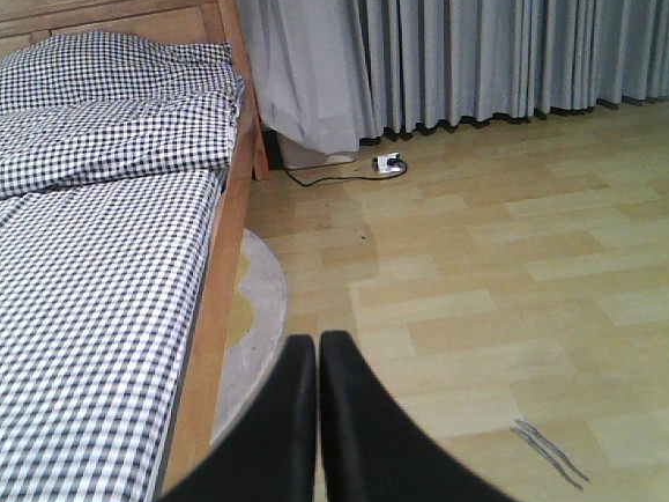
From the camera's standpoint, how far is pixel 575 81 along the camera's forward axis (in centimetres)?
254.1

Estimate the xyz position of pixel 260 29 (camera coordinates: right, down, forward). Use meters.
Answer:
(-0.296, -0.890, 2.268)

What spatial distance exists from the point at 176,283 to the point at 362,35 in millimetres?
1739

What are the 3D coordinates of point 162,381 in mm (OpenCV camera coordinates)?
(-241, 182, 805)

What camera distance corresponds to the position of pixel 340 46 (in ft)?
7.48

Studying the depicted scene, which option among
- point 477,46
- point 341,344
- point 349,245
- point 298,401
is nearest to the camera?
point 298,401

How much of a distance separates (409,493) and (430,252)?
1.79 metres

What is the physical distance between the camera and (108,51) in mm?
1984

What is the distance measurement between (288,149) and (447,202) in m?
0.75

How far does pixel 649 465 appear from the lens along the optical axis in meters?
1.14

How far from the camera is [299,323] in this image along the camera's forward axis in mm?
1615

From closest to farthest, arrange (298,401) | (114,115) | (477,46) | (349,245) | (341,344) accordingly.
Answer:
(298,401)
(341,344)
(114,115)
(349,245)
(477,46)

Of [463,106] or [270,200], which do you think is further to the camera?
[463,106]

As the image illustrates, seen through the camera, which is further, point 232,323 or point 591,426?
point 232,323

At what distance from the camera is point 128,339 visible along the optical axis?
33.79 inches

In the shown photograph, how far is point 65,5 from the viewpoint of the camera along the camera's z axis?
6.755 ft

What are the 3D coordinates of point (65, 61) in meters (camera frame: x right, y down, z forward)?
(-0.933, -0.656, 1.945)

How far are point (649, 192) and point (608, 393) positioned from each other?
0.97 metres

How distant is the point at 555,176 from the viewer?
216.4cm

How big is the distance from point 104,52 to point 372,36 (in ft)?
3.51

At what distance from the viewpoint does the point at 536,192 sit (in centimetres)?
207.6

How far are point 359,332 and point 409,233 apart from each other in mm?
524

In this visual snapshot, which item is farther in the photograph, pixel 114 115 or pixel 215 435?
pixel 114 115
